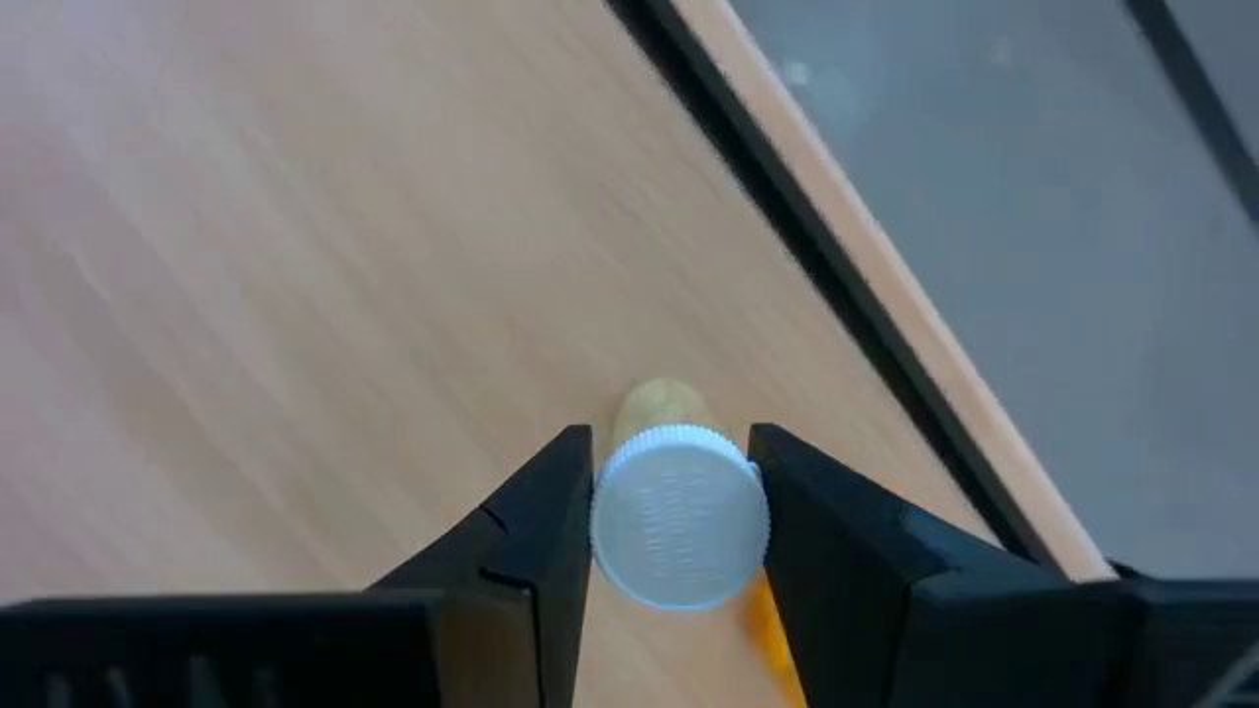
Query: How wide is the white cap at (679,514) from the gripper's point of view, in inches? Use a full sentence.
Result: Width-wise, the white cap at (679,514) comes in at 1.0 in.
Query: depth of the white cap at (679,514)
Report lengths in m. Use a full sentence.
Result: The distance from the camera to the white cap at (679,514) is 0.089 m.
